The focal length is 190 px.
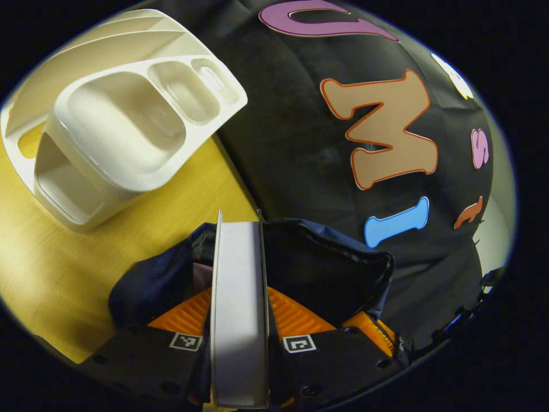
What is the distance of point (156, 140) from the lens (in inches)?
4.66

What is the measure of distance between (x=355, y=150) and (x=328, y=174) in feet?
0.344

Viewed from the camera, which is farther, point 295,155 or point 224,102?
point 295,155

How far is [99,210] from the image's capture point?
8.0cm

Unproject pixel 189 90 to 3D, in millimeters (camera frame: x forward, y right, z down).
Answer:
(138, -81, -137)

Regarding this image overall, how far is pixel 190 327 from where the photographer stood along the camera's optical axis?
70mm

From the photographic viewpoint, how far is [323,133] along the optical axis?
0.393m

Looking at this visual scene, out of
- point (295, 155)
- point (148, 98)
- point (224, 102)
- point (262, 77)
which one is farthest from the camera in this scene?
point (295, 155)

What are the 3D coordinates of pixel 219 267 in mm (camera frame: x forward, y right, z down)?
(117, -37, 49)

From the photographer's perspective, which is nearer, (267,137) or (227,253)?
(227,253)

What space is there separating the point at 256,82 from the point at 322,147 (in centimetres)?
24.0

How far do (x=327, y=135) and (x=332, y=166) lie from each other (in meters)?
0.096

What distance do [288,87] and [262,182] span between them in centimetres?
30.6

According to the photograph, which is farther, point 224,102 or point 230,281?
point 224,102

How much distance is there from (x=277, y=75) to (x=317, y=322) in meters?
0.467

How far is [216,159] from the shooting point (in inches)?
17.04

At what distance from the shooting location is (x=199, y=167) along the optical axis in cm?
35.9

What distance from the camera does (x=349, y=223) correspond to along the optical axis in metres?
0.580

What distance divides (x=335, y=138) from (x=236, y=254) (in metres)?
0.392

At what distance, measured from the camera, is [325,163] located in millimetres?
448

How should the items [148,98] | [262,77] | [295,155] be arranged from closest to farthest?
[148,98]
[262,77]
[295,155]

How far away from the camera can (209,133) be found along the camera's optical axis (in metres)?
0.141

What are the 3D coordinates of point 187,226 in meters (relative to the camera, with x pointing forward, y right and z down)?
(0.278, -0.143, 0.040)
